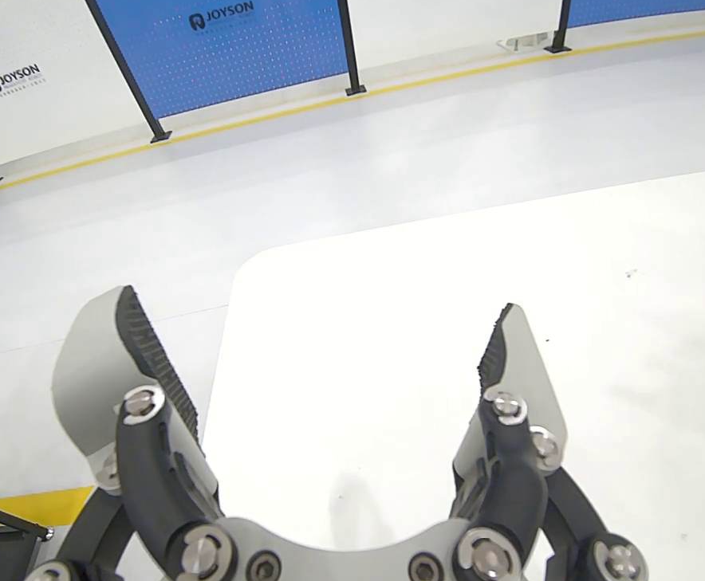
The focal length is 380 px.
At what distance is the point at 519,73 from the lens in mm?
2482

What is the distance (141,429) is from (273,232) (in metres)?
1.721

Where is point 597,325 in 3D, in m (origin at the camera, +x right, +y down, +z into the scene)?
(0.202, 0.029, 0.313)

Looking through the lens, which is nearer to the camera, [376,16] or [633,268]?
[633,268]

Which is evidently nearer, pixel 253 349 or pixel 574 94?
pixel 253 349

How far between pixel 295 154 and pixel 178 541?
7.668 ft

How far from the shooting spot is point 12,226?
2.225 m

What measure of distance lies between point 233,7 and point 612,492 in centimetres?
289.8

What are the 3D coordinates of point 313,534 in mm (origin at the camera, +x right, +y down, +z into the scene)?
(-25, 155, 233)

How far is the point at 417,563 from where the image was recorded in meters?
0.060

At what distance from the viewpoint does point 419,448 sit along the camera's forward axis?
0.263 m

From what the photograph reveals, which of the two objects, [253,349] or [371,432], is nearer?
[371,432]

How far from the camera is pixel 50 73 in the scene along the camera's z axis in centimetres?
236.7

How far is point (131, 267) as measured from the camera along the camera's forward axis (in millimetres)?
1752

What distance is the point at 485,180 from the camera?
1738 millimetres

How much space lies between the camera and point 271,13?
2328 millimetres

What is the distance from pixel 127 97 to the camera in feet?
8.343

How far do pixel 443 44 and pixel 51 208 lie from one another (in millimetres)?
2765

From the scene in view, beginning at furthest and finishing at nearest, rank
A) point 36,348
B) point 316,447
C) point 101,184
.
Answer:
point 101,184 → point 36,348 → point 316,447

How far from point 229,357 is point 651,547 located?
32.8 centimetres

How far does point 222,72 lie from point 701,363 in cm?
292.3

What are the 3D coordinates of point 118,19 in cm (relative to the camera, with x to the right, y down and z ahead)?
(-142.2, -165.3, 224.3)

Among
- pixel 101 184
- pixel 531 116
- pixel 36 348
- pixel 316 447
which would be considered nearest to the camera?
pixel 316 447
